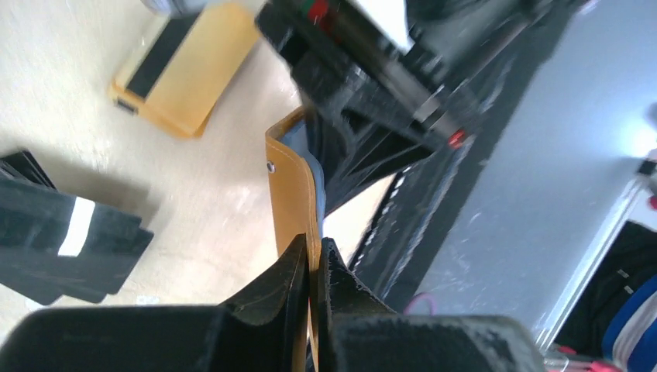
Relative to the camera, pixel (351,178) sits at a depth of 17 cm.
The direct distance between pixel (190,44) and pixel (606,103) works out to 58 cm.
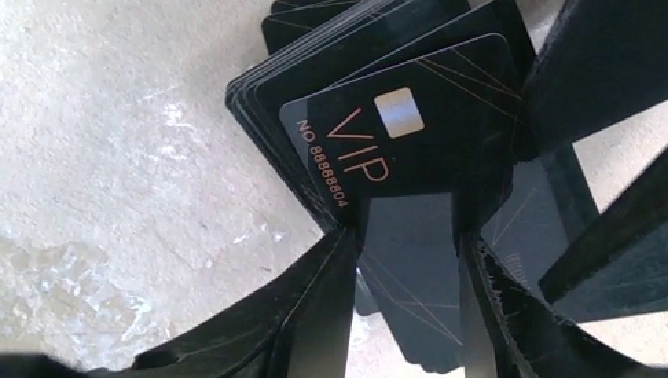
Relative to the camera, pixel (555,138) sits at a depth of 13 cm.
The direct distance between pixel (359,85) and pixel (555,138) works out to 5 cm.
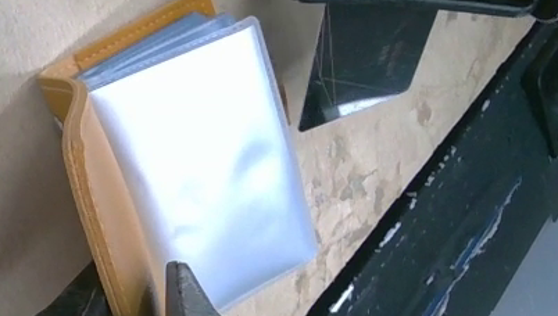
Relative to the camera, pixel (447,315) sits at a depth of 35 cm.
The direct distance between pixel (304,211) and pixel (408,47) works out to 7 cm.
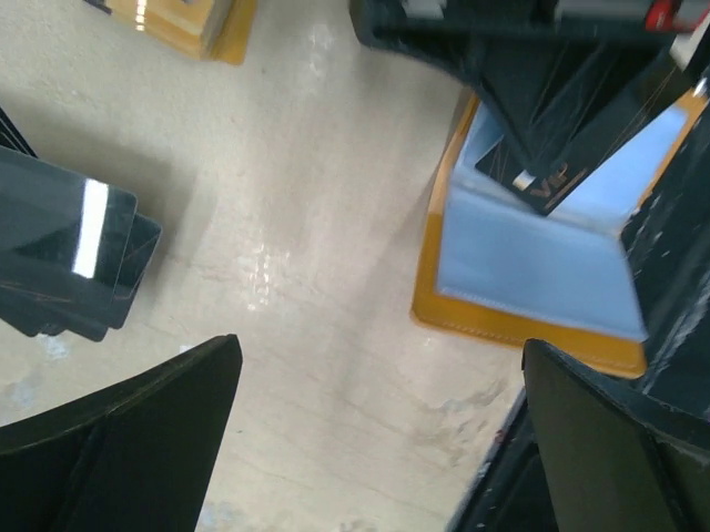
Relative to the camera, pixel (411,486) sits at a depth of 29 cm.
The direct distance between pixel (327,87) and pixel (142,72) works out to 8 cm.
